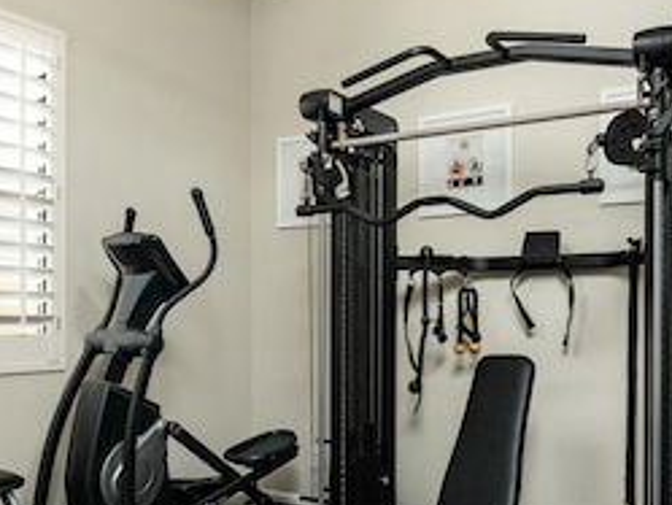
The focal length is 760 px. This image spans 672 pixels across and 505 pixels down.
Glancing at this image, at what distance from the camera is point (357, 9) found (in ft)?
14.2

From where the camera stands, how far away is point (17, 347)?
3.34 meters

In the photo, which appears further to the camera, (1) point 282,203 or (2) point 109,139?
(1) point 282,203

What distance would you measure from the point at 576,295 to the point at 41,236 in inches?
95.5

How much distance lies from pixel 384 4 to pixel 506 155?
1144 mm

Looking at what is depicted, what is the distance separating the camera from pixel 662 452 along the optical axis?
2355 millimetres

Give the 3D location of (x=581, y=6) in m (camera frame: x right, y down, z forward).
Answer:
(1.15, -1.12, 3.56)

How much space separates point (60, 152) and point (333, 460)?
6.12 feet

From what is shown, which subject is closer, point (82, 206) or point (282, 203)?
point (82, 206)

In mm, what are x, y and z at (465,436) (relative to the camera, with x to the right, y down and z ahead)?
(532, 751, 2988)

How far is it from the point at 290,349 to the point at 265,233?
2.35 ft

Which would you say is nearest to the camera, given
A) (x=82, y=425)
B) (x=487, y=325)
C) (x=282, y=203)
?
(x=82, y=425)

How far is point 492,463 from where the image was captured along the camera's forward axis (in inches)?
112

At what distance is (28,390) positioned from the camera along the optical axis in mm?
3382

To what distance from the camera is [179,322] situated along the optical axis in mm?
4130

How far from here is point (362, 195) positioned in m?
3.38

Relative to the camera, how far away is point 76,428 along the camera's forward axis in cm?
314

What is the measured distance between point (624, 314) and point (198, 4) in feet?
9.33

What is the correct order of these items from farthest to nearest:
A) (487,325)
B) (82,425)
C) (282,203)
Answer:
(282,203) → (487,325) → (82,425)

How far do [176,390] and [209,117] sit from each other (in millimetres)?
1539

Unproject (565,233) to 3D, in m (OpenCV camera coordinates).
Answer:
(1.08, -0.08, 3.49)

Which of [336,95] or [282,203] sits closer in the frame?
[336,95]

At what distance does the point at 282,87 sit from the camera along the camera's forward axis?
4598 mm
